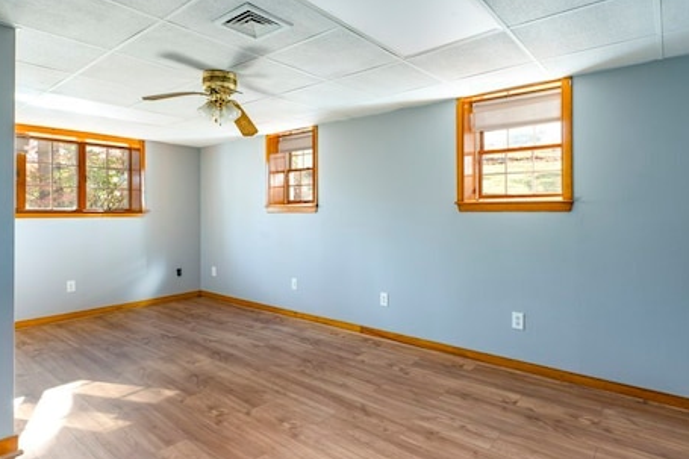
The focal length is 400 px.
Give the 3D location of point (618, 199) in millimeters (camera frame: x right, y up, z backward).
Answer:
(1966, 224, -3055)

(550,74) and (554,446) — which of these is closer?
(554,446)

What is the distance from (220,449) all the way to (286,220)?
3.20m

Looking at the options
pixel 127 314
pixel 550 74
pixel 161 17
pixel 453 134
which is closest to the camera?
pixel 161 17

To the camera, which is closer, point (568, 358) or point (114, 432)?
point (114, 432)

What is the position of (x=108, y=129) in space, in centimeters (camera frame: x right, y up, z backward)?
(-290, 122, -471)

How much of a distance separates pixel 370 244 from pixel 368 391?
170 centimetres

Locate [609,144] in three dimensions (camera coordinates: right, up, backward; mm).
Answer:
(1925, 626, -3081)

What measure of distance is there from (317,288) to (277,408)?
2.18 m

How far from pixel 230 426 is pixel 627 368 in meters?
2.79

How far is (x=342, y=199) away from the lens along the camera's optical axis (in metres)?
4.58

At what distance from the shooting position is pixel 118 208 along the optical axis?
5.32 metres

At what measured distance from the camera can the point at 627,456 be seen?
228 centimetres

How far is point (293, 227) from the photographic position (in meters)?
5.06

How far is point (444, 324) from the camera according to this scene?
386 cm

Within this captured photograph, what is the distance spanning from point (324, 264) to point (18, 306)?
11.4 ft

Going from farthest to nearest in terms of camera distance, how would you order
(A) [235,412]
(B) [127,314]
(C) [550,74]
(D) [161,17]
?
(B) [127,314], (C) [550,74], (A) [235,412], (D) [161,17]

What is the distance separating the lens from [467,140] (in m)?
3.70

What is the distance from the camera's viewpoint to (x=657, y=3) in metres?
2.10

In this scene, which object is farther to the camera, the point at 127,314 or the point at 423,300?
the point at 127,314

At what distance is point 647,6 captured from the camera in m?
2.13

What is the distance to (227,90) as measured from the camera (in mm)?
2980

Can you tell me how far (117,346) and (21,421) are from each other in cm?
146
